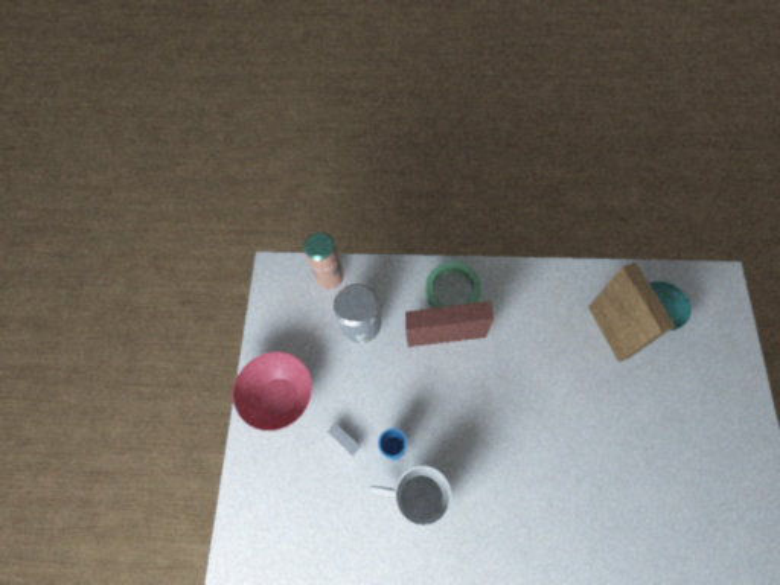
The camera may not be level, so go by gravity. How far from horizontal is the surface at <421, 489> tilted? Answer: 0°
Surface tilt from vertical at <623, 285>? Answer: 1°
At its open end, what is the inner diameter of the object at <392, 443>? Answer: 3.9 cm
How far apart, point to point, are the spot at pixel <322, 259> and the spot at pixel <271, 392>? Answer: 25.2 cm
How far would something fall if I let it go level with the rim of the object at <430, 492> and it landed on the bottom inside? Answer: 9.2 cm
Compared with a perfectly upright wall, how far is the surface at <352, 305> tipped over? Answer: 90°
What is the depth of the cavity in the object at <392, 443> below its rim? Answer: 6.5 cm
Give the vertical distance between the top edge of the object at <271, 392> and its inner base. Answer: 4.8 cm
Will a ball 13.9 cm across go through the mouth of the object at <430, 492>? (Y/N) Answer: N
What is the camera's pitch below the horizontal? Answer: 68°
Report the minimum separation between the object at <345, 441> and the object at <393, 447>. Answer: 3.1 cm
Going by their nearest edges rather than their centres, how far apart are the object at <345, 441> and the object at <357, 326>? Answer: 14.5 cm
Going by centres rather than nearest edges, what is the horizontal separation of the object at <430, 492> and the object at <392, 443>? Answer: 9.0 cm
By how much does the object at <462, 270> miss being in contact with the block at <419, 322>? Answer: 1.5 cm
